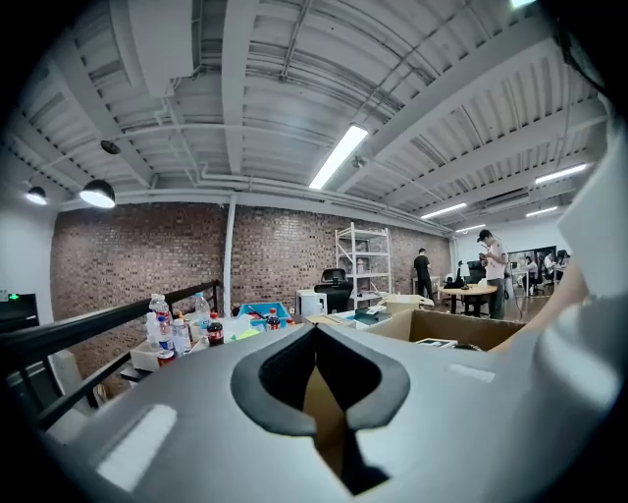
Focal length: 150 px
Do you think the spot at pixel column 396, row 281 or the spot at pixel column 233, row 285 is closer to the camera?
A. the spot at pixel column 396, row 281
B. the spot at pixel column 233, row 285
B. the spot at pixel column 233, row 285
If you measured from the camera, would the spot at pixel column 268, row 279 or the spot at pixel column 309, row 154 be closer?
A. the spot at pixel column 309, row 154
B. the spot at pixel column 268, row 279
A. the spot at pixel column 309, row 154
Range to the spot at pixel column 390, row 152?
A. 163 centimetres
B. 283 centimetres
A. 163 centimetres
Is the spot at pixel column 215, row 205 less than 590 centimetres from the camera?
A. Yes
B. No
A. Yes
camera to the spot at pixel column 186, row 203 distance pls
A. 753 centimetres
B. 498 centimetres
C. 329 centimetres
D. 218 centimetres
D. 218 centimetres
